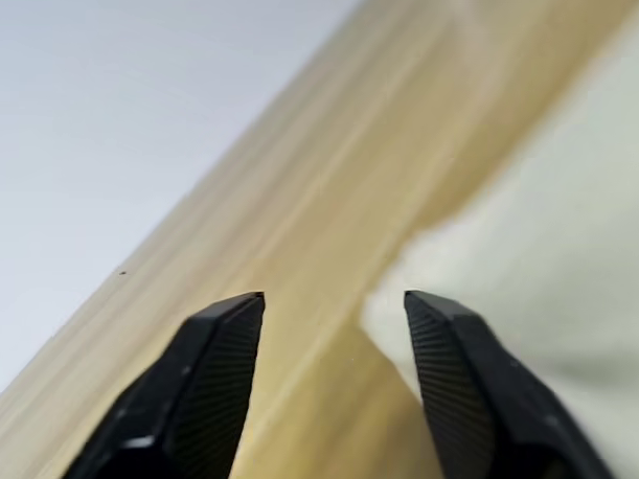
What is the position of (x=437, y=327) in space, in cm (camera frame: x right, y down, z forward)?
(2.7, 2.0, 7.0)

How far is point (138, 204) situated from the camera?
433mm

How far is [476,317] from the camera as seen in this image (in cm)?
6.8

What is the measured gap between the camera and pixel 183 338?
0.07m

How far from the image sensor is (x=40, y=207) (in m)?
0.37

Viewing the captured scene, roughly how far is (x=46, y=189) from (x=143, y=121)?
5.41 inches

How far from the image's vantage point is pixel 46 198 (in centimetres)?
37.1

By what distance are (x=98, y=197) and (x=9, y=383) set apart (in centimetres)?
25.5

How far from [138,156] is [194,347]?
0.44 meters

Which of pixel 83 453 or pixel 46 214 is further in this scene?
pixel 46 214

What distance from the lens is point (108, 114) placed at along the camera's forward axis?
0.40 metres

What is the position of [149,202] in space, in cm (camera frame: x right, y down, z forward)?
(-23.1, -5.0, 43.9)

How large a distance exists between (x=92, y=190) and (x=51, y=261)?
0.10m

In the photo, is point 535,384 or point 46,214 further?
point 46,214

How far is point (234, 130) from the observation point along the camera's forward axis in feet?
1.58

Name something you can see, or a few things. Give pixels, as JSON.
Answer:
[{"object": "T-shirt", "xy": [549, 273]}]

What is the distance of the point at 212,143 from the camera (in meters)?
0.47

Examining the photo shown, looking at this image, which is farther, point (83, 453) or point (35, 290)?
point (35, 290)
